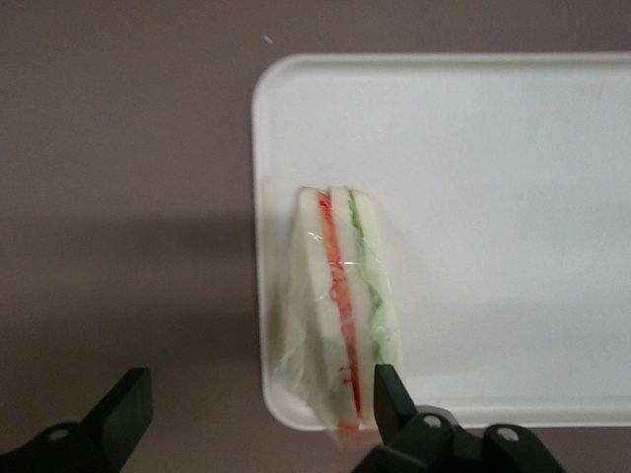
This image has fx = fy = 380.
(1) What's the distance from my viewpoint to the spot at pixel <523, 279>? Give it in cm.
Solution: 27.9cm.
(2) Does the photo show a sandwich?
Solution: Yes.
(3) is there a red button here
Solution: No.
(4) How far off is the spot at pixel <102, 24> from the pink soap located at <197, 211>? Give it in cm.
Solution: Can't see any pink soap.
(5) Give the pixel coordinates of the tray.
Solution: <514, 197>
